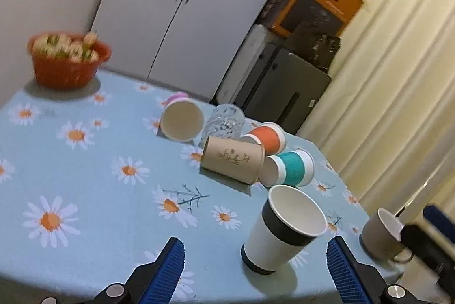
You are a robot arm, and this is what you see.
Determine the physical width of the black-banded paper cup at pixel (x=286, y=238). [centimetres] I'd put it at 5.9 centimetres.
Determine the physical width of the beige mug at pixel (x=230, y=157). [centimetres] I'd put it at 5.8 centimetres.
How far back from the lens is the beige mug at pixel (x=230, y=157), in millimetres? Looks like 377 millimetres.
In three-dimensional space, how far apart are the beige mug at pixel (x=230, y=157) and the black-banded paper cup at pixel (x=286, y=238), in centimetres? Around 17.5 centimetres.
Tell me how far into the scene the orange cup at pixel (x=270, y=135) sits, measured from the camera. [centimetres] Looks like 49.3 centimetres.
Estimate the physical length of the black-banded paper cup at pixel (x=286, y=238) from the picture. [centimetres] Looks like 10.7 centimetres.
